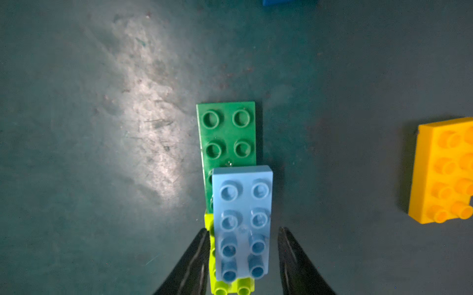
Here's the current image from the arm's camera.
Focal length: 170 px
(1) Let me know the length of the light blue brick seen at (242, 185). (in centimeters) Round it. Reply in plain English.
Solution: Probably 6cm.
(2) What's the grasp width for the light blue brick seen at (242, 185), in centimeters? Round it. Reply in plain English.
Solution: I'd estimate 3cm.
